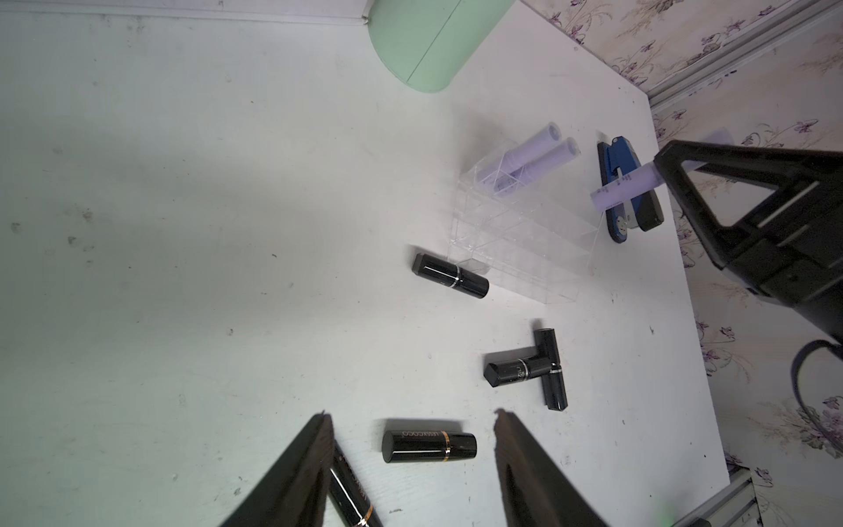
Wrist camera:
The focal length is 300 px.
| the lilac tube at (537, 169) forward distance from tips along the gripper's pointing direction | 20.3cm. |
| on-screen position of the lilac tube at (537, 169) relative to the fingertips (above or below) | Above. |
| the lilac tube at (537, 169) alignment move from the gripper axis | Right: 10.6cm / up: 3.7cm. |
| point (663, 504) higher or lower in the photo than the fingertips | Lower. |
